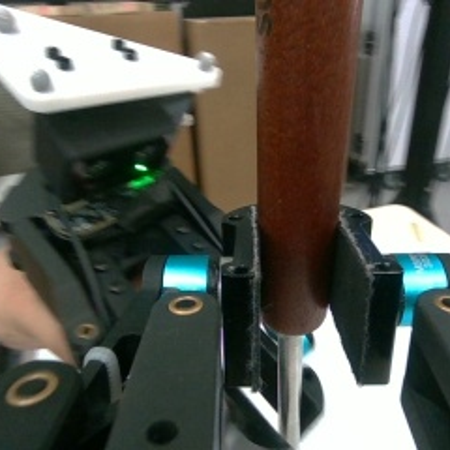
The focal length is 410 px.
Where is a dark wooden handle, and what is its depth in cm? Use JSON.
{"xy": [308, 29], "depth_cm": 7.0}
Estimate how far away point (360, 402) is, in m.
0.368
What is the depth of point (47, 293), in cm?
13.7
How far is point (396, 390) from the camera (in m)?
0.376
